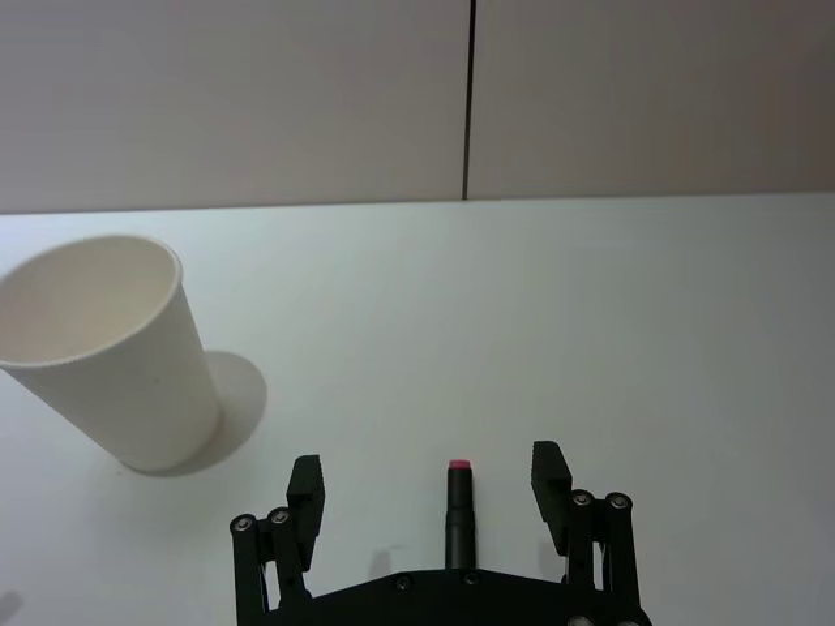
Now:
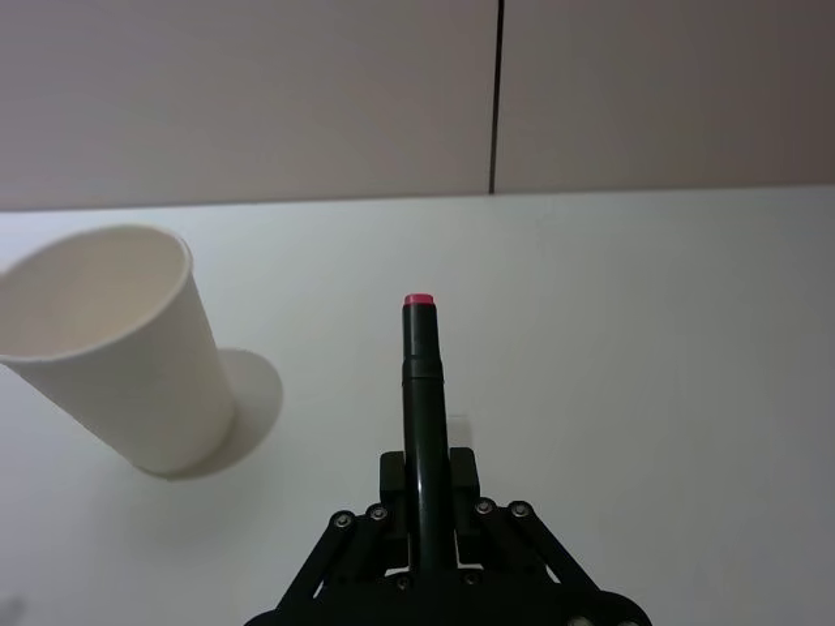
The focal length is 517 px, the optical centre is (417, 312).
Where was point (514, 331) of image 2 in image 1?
[486, 333]
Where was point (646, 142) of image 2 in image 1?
[611, 152]
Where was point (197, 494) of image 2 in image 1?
[186, 491]
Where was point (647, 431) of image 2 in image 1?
[608, 424]
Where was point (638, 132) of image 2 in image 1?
[603, 142]
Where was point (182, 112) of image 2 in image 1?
[163, 121]
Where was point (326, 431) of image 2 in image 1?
[309, 429]
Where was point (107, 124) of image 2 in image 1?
[89, 131]
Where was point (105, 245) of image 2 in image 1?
[96, 256]
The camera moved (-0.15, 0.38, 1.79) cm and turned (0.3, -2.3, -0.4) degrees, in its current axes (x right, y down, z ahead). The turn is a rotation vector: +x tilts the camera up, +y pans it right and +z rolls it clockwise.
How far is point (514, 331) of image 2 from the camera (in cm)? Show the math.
In image 1: (486, 333)
Lens distortion: small
Without the rotation = (486, 333) rotated by (-0.3, 2.3, 0.4) degrees = (507, 336)
Parallax in x = 507 − 514 = -7 px, too small to triangulate
Depth ≈ 33.5 cm
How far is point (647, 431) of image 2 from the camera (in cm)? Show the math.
In image 1: (608, 424)
Lens distortion: small
Without the rotation = (608, 424) rotated by (-0.3, 2.3, 0.4) degrees = (631, 430)
Parallax in x = 631 − 647 = -16 px
Pixels from centre = 631 − 417 = 214 px
Depth = (focal length × move right − pixels from centre × move ahead) / parallax = (517 × (-0.15) − 214 × 1.79) / (-16) = (-77.55 − 383.06) / (-16) = -460.61 / (-16) = 28.8 cm
